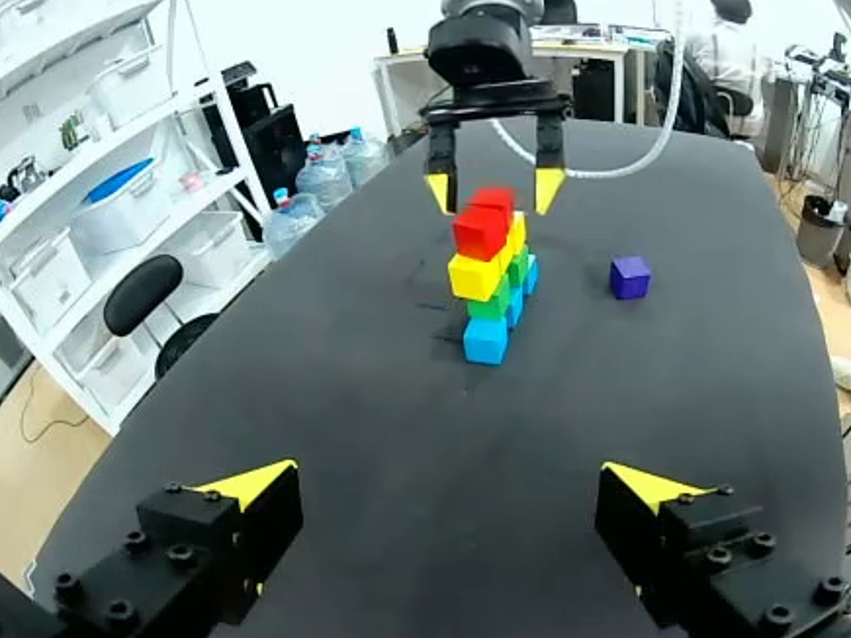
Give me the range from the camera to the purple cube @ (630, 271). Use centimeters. 37.2 cm
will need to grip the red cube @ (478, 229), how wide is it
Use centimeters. 4.0 cm
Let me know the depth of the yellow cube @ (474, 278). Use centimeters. 31.5 cm
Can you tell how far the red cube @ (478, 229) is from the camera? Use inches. 11.8 in
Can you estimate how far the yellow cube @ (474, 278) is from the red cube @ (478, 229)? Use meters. 0.038 m
